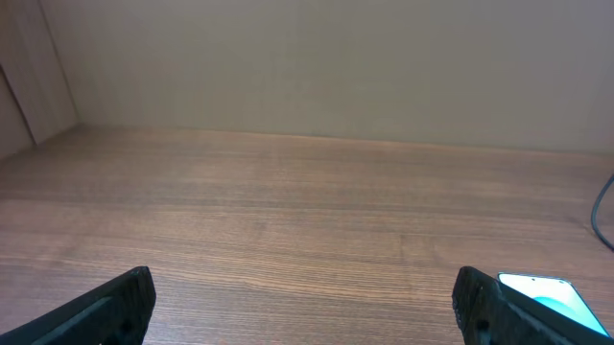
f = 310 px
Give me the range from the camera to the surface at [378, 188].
0.470 metres
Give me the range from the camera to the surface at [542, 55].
0.526 metres
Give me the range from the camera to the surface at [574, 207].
0.441 metres
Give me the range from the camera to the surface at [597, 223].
0.409 metres
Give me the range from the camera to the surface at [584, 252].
0.359 metres
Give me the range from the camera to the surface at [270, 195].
0.447 metres
